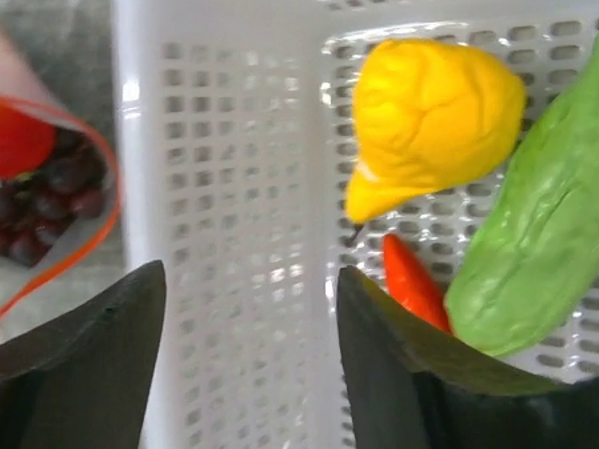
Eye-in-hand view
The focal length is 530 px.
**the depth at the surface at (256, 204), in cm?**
24.4 cm.

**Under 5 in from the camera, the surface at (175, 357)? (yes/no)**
No.

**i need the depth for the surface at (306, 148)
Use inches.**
Roughly 10.3 in from the viewpoint.

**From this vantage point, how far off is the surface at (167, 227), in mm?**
208 mm from the camera.

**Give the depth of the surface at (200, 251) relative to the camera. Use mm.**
Depth: 222 mm.

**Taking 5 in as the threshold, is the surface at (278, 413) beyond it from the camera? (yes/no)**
Yes.

